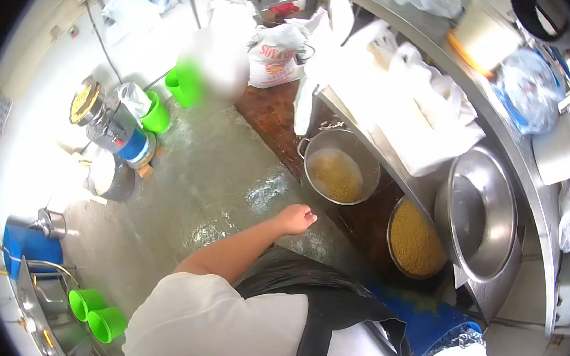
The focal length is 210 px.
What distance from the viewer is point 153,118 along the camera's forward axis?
141.8 centimetres

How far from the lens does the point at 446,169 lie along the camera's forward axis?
627 mm

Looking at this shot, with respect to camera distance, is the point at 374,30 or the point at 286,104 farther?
the point at 286,104

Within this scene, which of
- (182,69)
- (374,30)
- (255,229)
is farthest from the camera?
(182,69)

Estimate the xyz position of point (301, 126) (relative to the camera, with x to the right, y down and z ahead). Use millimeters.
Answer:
(80, -255, 1026)

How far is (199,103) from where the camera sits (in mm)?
1627

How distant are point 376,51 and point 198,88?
143.7 centimetres

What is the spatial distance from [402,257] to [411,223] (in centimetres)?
21.4

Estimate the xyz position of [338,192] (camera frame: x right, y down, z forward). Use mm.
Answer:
(333, 86, 1280)

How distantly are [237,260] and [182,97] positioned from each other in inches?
66.68

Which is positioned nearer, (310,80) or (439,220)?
(439,220)

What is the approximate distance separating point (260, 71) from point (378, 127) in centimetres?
102.4

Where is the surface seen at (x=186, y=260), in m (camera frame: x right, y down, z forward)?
(-0.190, 0.153, 0.345)

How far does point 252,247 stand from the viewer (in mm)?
421

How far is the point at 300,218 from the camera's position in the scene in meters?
0.54

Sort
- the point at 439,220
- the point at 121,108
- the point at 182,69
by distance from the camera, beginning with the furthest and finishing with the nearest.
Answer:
the point at 182,69 → the point at 121,108 → the point at 439,220

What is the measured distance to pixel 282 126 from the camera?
4.896 feet

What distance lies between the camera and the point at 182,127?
158.8 cm

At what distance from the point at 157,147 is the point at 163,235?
0.72 metres

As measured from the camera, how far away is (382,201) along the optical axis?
1.18 m

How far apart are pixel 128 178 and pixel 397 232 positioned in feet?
6.58

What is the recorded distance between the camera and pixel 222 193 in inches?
58.45

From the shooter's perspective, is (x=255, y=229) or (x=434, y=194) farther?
(x=434, y=194)
